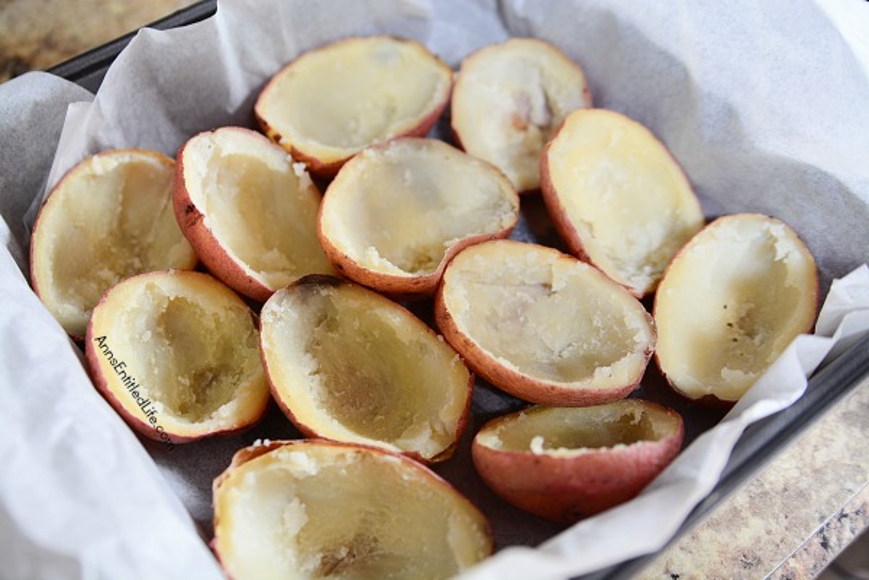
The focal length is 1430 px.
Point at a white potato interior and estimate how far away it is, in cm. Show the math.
Pixel: (362, 369)
Endpoints: (262, 311), (458, 422)
Span in pixels = sqrt((458 - 262)**2 + (422 - 311)**2) = 225 px
Actual span ~ 8.1 cm
Distance from the camera = focal length * actual span / span in pixels = 1430 * 8.1 / 225 = 51.5 cm
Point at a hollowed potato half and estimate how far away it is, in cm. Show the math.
Pixel: (542, 324)
Endpoints: (443, 283), (646, 364)
Span in pixels = sqrt((646 - 443)**2 + (364 - 283)**2) = 219 px
Actual span ~ 8.0 cm
Distance from the camera = focal length * actual span / span in pixels = 1430 * 8.0 / 219 = 52.2 cm
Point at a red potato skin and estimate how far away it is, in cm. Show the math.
Pixel: (275, 445)
Endpoints: (223, 471), (487, 518)
Span in pixels = sqrt((487 - 223)**2 + (518 - 471)**2) = 268 px
Actual span ~ 8.9 cm
Distance from the camera = focal length * actual span / span in pixels = 1430 * 8.9 / 268 = 47.5 cm
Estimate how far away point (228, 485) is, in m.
0.470
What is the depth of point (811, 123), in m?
0.556
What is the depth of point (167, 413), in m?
0.500
